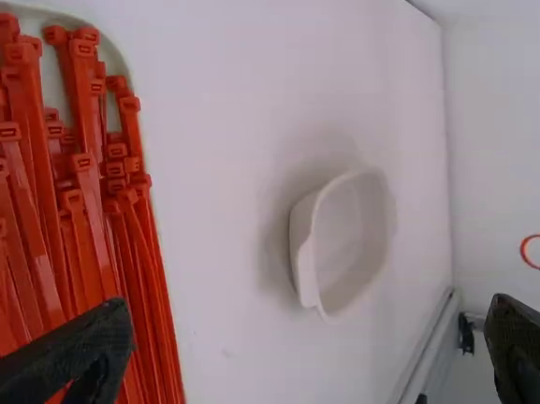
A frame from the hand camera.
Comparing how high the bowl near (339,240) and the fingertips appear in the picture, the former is higher.
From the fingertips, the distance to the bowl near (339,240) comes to 35.4 cm.
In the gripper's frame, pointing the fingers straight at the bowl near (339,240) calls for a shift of 3.8 cm to the right and 18.6 cm down.
